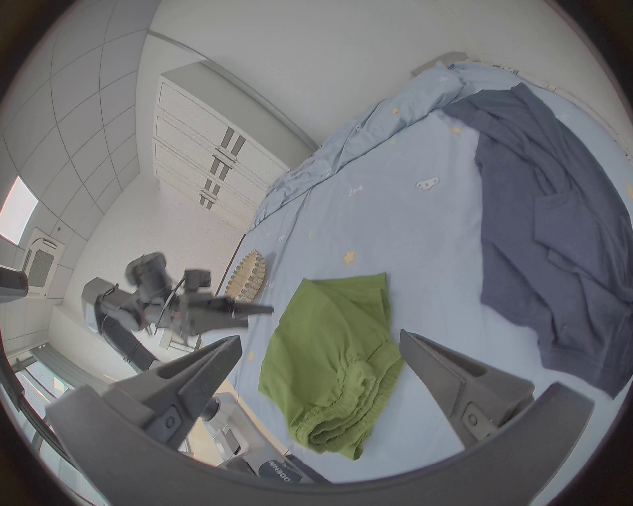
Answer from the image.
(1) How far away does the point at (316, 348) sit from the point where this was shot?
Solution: Around 26 centimeters.
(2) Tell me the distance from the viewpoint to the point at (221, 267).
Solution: Around 279 centimeters.
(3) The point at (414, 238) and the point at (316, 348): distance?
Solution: Around 25 centimeters.
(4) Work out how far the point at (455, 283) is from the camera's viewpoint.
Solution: Around 19 centimeters.
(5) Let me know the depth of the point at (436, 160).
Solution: Around 31 centimeters.
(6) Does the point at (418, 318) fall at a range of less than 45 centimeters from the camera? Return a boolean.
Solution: True
